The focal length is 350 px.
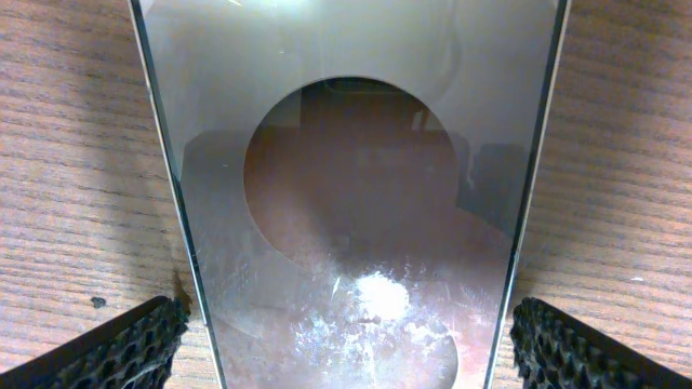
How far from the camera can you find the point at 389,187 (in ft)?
0.255

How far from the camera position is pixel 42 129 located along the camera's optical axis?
0.079m

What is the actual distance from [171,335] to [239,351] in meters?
0.027

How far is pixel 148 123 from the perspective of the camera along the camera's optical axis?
80 mm

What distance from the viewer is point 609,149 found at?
8.3cm

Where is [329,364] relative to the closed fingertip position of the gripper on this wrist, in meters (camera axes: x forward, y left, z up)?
(0.002, 0.005, -0.014)

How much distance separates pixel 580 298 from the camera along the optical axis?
0.327 feet

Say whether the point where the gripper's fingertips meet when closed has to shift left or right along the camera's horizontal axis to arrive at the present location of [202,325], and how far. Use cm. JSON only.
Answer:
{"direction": "left", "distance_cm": 3.7}

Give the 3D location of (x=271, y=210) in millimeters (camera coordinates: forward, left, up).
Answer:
(79, 17, -3)

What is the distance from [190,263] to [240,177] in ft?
0.092

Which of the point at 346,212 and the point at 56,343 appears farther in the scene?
the point at 56,343

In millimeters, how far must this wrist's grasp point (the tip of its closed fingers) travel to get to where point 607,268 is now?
73

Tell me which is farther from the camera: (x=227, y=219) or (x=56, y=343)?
(x=56, y=343)

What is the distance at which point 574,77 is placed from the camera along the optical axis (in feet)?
0.250

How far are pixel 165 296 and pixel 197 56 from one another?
68mm

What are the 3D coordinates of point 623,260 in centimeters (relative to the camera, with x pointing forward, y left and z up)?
(9.5, -7.5, -1.8)

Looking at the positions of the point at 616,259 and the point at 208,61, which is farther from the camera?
the point at 616,259

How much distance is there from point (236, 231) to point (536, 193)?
7.3cm

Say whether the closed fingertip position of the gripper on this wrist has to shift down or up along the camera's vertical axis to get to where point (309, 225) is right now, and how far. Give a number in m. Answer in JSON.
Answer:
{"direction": "up", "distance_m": 0.027}

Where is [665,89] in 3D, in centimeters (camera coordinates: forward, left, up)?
(7.7, -7.0, 2.4)

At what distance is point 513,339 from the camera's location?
0.258ft

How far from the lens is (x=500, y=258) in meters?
0.086

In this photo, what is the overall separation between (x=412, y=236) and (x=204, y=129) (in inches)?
2.02

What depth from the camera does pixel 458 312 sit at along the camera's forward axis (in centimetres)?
9.2
